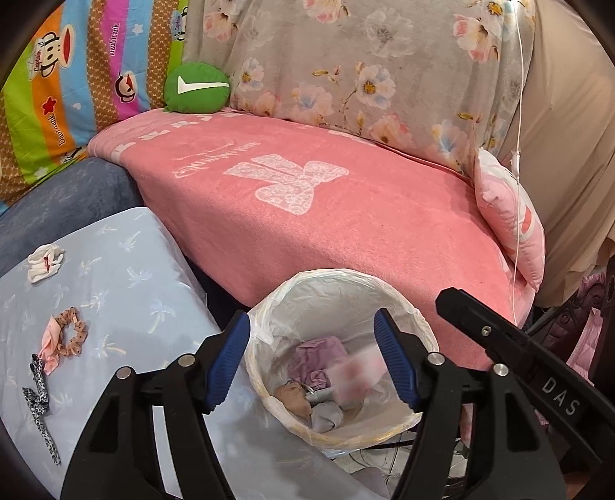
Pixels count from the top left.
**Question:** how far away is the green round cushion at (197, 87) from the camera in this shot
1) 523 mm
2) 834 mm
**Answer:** 2) 834 mm

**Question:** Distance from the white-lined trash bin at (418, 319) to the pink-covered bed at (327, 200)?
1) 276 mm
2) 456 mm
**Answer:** 1) 276 mm

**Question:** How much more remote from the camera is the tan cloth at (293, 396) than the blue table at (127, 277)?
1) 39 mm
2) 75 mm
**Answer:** 2) 75 mm

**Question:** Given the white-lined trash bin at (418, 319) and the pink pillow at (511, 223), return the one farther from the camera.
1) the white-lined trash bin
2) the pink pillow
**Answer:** 2) the pink pillow

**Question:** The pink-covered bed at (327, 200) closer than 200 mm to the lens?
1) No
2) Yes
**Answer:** 1) No

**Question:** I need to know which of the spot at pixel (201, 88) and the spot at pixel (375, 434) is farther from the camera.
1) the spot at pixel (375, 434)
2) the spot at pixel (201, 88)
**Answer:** 2) the spot at pixel (201, 88)

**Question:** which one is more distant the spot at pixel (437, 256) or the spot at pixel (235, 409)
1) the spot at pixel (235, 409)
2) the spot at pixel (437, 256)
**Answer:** 2) the spot at pixel (437, 256)

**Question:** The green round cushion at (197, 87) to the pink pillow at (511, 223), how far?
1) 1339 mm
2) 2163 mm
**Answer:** 1) 1339 mm

